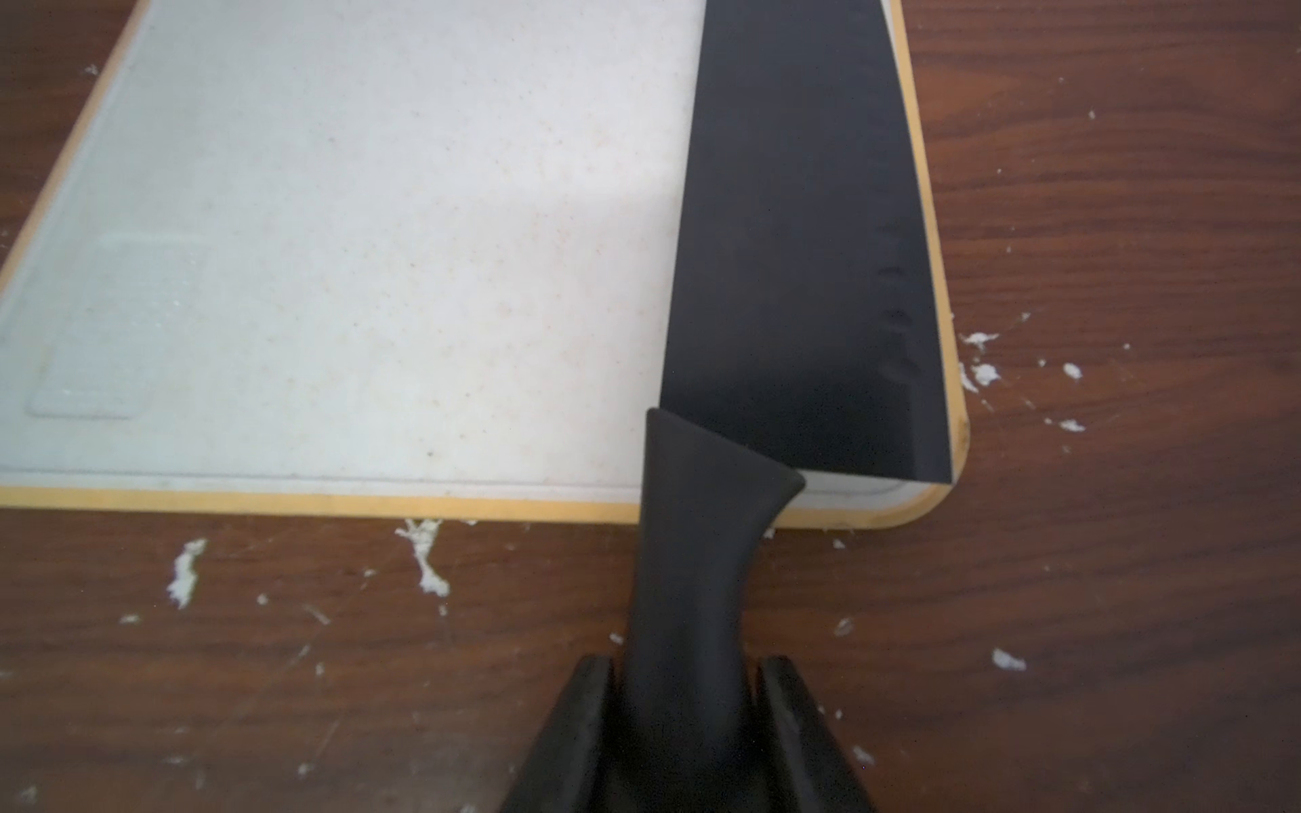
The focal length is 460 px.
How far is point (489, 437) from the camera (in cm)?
11.9
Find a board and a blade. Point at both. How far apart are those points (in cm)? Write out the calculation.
Board: at (353, 247), depth ≈ 13.5 cm
Blade: at (803, 281), depth ≈ 12.2 cm
Offset across the image ≈ 13.0 cm
Depth offset = 13.5 − 12.2 = 1.3 cm
Total distance = √(offset across the image² + depth offset²) = √(13.0² + 1.3²) = 13.1 cm
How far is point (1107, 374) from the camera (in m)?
0.13
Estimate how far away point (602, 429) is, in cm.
12.0
